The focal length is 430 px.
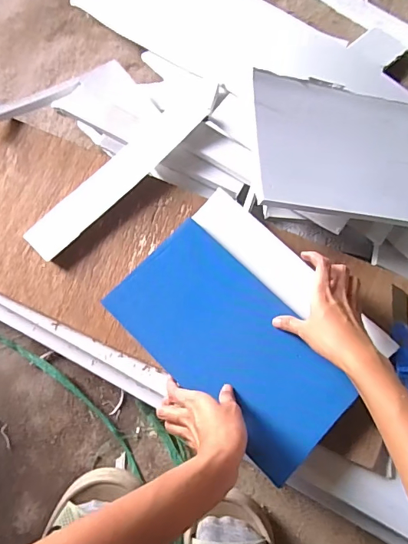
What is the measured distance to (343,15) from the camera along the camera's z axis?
0.773 m

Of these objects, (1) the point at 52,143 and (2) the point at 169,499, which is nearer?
(2) the point at 169,499

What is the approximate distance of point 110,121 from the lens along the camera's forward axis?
0.612 metres

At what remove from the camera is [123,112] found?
2.046 feet

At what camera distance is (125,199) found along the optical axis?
0.573 metres

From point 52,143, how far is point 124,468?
1.470ft

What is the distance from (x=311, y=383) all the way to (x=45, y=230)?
377 millimetres

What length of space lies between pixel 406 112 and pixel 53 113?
1.877 ft

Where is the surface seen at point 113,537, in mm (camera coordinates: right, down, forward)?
(-61, 177, 293)

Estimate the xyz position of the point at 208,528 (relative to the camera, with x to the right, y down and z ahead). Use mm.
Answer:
(5, 292, 497)

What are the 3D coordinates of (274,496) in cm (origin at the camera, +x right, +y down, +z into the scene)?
(8.9, 28.3, 54.6)

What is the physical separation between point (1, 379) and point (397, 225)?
0.566 metres

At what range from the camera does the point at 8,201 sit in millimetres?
584

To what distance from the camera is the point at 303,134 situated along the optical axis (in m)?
0.581

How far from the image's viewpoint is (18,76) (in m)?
0.763

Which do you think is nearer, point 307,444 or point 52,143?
point 307,444

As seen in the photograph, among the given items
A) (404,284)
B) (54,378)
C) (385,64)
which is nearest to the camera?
(404,284)

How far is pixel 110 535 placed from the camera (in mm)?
292

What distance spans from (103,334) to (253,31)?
0.564m

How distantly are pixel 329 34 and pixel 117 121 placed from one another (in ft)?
1.407

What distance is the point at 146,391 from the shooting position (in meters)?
0.530

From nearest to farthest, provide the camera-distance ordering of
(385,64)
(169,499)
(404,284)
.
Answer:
(169,499) → (404,284) → (385,64)

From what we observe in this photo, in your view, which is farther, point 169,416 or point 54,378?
point 54,378
